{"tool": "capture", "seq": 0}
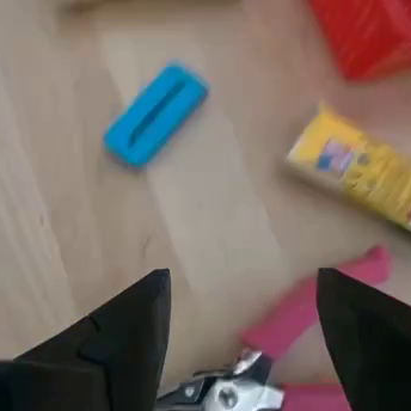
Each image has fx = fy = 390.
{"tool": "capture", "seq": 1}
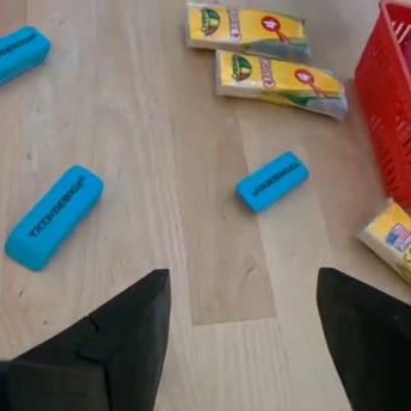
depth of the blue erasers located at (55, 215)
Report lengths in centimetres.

20.0 cm.

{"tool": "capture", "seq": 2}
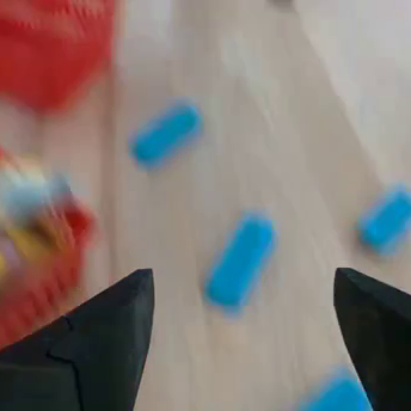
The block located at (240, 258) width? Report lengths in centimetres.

2.5 cm.

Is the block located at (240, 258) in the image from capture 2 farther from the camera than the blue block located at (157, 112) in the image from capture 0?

Yep.

